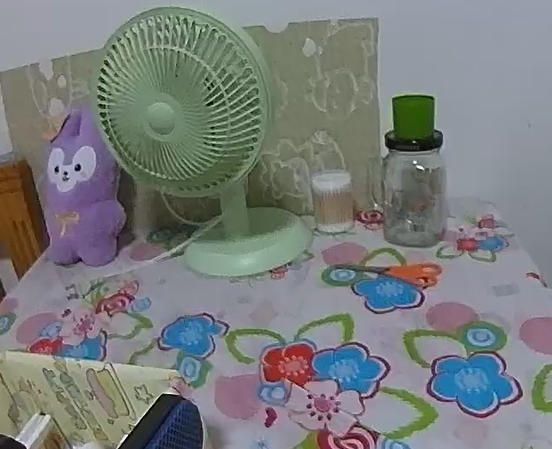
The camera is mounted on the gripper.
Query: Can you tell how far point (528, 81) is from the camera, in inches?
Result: It's 27.4 in away.
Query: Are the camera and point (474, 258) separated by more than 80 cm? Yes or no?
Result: no
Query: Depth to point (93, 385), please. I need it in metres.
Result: It's about 0.362 m away.
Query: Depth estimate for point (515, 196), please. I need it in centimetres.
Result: Depth: 77.0 cm.
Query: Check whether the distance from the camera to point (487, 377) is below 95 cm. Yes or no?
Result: yes
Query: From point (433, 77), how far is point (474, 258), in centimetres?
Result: About 27.6 cm apart.
